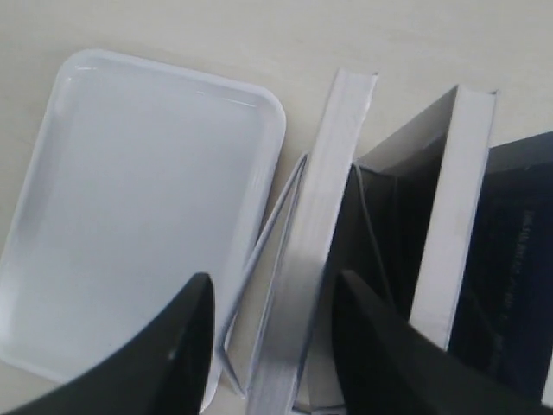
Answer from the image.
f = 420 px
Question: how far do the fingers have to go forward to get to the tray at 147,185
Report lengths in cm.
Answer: 22 cm

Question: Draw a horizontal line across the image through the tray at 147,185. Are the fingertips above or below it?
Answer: below

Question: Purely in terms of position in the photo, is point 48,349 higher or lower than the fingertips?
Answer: lower

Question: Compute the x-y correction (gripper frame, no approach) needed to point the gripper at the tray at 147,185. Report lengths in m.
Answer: 0.10 m left, then 0.05 m down

